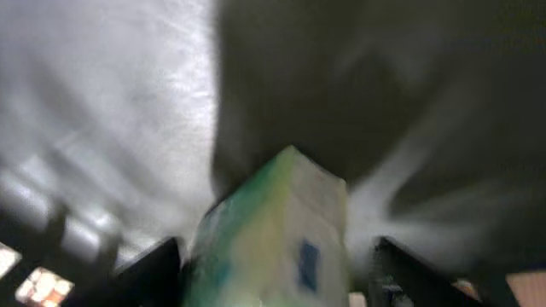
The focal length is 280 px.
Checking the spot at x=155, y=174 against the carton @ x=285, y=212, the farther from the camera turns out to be the spot at x=155, y=174.
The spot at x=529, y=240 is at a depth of 3.5 in.
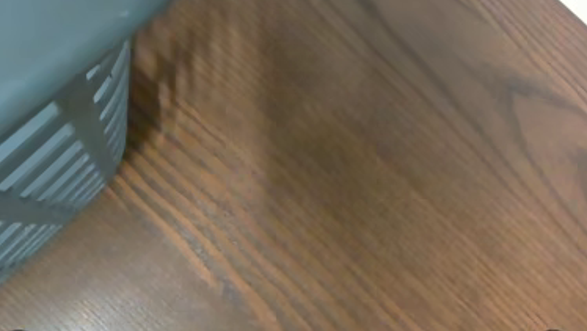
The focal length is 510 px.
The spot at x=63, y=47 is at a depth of 3.2 in.
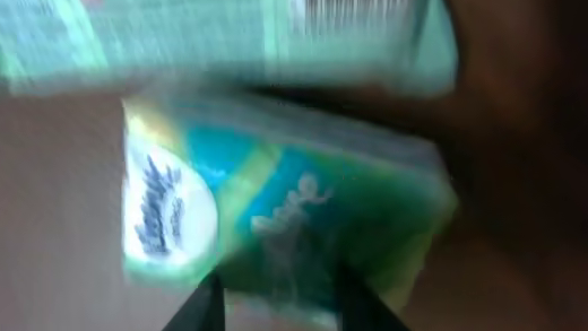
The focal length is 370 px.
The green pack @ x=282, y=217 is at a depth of 3.5 in.
